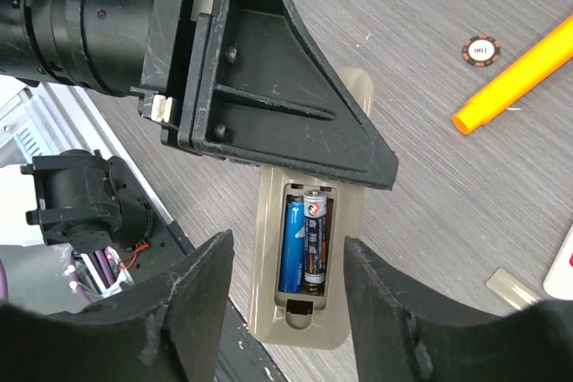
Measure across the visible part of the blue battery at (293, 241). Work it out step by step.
True size ≈ 4.4 cm
Edges: (289, 292), (298, 195)
Size in the image = √((298 - 289)² + (292 - 195)²) = 97 px
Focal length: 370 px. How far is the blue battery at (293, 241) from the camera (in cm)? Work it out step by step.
Depth = focal length · true size / size in the image = 370 · 4.4 / 97 = 16.8 cm
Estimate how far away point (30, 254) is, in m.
0.49
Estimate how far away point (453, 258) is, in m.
0.37
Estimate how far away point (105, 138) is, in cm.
50.5
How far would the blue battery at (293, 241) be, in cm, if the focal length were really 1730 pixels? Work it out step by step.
Depth = focal length · true size / size in the image = 1730 · 4.4 / 97 = 78.5 cm
